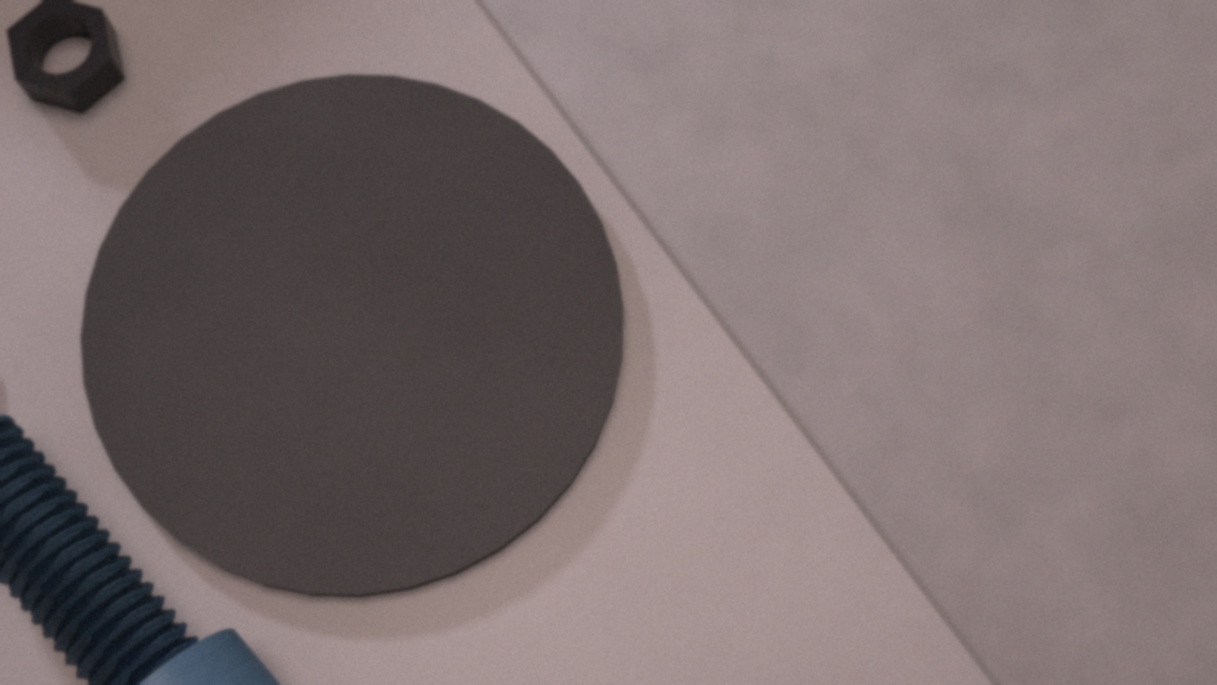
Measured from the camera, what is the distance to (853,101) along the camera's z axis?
39.54 inches

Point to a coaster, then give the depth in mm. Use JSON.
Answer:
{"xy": [352, 335], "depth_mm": 312}

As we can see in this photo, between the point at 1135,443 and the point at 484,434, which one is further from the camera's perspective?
the point at 1135,443

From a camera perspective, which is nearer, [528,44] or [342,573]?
[342,573]

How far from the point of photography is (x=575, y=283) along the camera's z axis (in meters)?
0.315

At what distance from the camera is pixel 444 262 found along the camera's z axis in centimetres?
31.6

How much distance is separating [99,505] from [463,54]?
11.5 cm

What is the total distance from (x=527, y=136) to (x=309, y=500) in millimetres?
84

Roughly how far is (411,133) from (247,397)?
2.43 inches

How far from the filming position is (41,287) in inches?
12.51

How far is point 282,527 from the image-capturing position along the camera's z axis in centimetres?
30.2

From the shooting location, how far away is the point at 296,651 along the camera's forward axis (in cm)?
30.0

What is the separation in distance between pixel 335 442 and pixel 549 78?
2.374 ft

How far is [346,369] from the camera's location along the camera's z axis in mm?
310

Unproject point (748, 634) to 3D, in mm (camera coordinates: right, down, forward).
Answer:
(26, 54, 301)

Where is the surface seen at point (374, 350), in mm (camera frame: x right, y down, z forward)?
(-45, 2, 311)

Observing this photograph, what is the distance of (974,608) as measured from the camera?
36.26 inches

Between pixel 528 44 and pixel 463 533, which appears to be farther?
pixel 528 44
